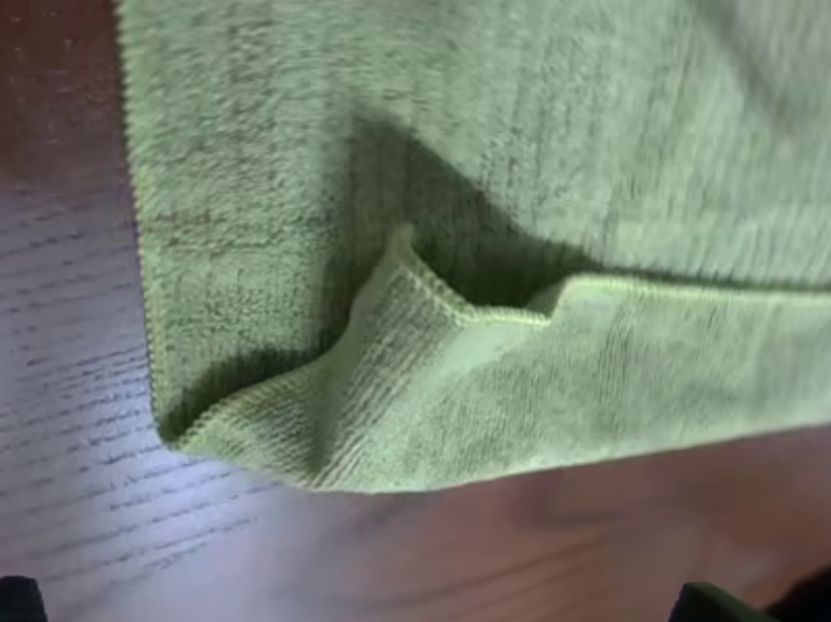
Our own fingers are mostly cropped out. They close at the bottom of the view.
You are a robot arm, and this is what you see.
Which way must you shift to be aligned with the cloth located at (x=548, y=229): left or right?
Right.

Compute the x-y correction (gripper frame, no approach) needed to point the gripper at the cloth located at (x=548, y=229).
Right 59 mm, up 24 mm.

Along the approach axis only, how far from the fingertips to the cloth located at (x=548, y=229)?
About 125 mm.

